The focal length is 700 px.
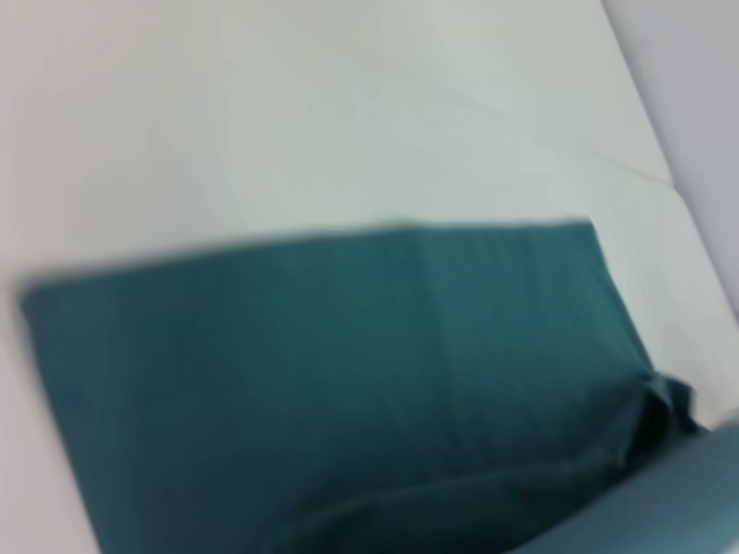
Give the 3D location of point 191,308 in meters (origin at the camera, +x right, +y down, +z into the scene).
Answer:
(-0.076, 0.013, 0.316)

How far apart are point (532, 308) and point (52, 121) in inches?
13.96

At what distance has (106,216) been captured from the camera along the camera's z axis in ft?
1.005

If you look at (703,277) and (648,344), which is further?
(703,277)

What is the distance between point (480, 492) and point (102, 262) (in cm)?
24.1

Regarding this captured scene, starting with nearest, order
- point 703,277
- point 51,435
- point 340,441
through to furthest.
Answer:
point 51,435 → point 340,441 → point 703,277

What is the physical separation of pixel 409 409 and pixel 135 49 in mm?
236

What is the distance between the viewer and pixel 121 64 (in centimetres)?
34.7

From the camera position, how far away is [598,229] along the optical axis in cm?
68.1

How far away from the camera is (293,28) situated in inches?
18.00

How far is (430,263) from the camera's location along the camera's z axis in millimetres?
459

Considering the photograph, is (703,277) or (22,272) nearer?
(22,272)

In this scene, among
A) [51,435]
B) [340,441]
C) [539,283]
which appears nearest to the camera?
[51,435]

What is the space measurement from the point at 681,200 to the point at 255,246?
0.728 meters

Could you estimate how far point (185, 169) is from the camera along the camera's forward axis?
13.64 inches

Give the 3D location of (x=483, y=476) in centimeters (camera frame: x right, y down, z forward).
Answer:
(7.0, 11.3, 40.8)

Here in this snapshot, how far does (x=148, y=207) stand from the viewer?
12.70 inches

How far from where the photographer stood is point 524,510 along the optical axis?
0.416m

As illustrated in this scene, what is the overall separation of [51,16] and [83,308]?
14.6 centimetres

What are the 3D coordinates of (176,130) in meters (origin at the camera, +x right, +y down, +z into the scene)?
(-0.093, -0.075, 0.353)

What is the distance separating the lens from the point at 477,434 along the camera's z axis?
0.421 m

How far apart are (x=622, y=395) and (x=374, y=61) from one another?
12.87 inches

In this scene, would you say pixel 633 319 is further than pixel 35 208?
Yes
